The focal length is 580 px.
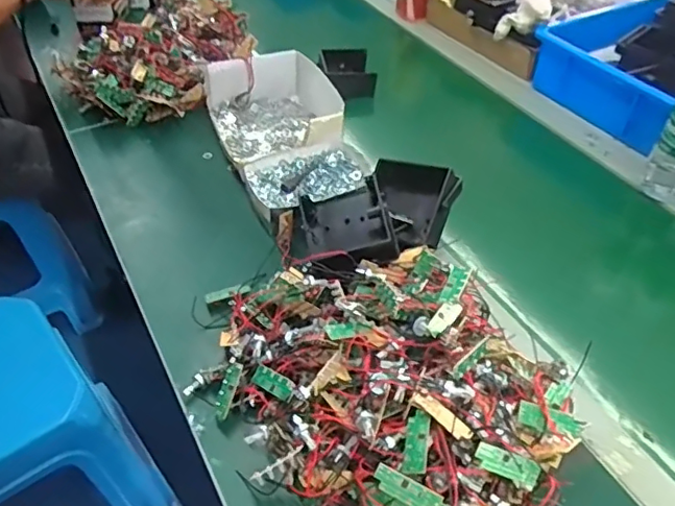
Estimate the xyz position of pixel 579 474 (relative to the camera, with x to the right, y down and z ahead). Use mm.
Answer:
(205, 188, 504)

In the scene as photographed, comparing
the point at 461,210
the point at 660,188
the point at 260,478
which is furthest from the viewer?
the point at 461,210

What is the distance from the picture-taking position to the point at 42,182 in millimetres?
1280

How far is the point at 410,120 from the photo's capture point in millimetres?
1233

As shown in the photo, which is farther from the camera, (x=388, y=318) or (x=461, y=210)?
(x=461, y=210)

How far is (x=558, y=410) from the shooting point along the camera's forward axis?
46.8cm

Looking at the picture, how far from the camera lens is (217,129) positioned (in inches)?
32.40

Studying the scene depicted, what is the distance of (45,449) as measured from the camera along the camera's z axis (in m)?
0.788

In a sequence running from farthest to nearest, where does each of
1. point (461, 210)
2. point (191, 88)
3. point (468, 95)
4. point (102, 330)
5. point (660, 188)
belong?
point (102, 330) → point (461, 210) → point (468, 95) → point (191, 88) → point (660, 188)

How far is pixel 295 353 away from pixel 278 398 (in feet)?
0.171

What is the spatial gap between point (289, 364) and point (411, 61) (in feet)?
2.673

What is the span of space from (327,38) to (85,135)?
0.874 meters

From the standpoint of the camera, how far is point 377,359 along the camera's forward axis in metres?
0.504

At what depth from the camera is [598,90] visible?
2.870 ft

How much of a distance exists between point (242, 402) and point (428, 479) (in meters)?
0.176

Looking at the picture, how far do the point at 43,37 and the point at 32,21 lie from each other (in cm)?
3.7

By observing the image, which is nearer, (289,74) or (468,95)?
(289,74)

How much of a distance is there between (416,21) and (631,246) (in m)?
0.586

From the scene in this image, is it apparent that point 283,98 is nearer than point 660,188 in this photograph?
No

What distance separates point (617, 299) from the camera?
899 millimetres

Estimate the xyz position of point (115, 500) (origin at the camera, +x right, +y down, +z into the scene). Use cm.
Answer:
(-38.2, 42.5, 97.1)

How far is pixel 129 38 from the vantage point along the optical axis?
869 mm

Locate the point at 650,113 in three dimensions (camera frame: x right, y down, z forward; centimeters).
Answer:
(40.3, -18.0, 78.9)
